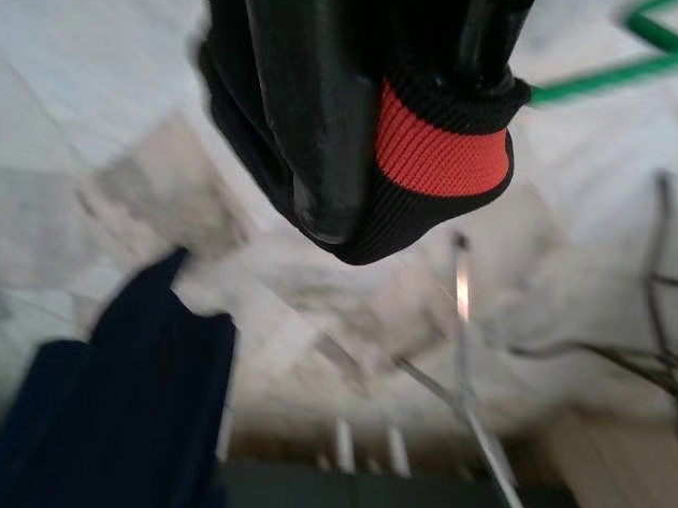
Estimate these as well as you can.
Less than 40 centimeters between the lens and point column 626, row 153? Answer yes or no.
no
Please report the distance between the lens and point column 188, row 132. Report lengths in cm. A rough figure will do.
81 centimeters
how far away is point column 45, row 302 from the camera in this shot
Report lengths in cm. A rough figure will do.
102 centimeters
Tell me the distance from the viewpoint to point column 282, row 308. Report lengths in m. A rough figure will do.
1.08 meters
